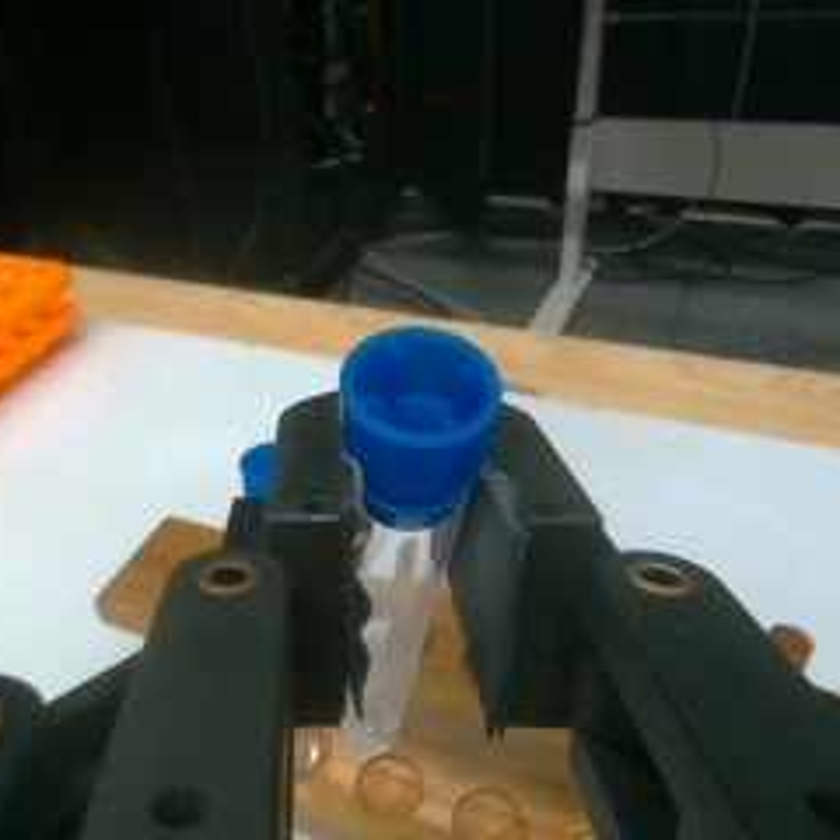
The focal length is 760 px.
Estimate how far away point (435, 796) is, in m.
0.217
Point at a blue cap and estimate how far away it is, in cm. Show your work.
Location: (421, 379)
Opposite edges: (420, 327), (420, 523)
Apparent span = 523 - 327 = 196 px
Real span ≈ 2.1 cm
Distance = focal length · real span / apparent span = 760 · 2.1 / 196 = 8.1 cm
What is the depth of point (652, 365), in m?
0.441
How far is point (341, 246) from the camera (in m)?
1.907
